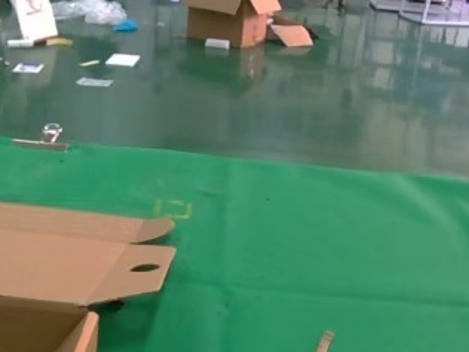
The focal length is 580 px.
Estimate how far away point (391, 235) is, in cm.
59.7
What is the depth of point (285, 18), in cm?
492.0
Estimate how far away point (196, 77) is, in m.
3.565
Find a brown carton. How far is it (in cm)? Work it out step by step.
Pixel: (227, 15)
Opposite edges: (188, 13), (267, 20)
Size in pixels = √((267 − 188)² + (20 − 13)²) = 79 px
Actual size ≈ 57.6 cm
Depth = focal length × actual size ÷ size in pixels = 580 × 57.6 ÷ 79 = 422.9 cm
